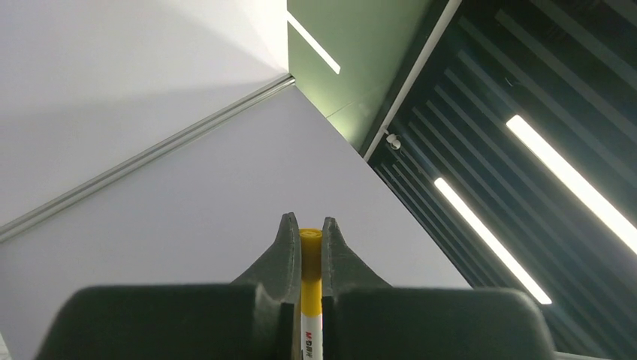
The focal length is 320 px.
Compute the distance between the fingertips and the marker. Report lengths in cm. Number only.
3.0
